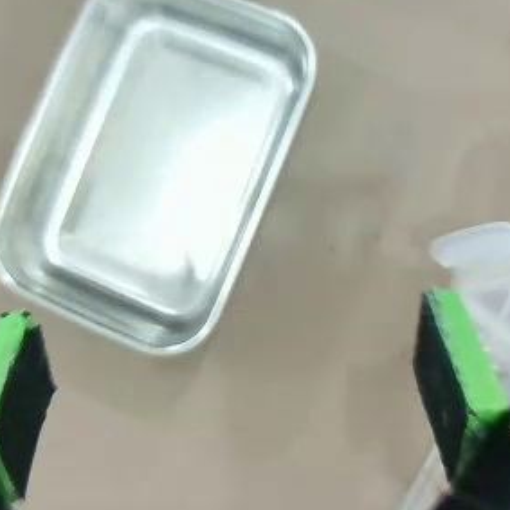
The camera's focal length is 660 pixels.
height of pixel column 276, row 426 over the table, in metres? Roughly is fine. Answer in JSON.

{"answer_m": 0.00}

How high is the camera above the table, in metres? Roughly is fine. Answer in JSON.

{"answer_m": 0.38}

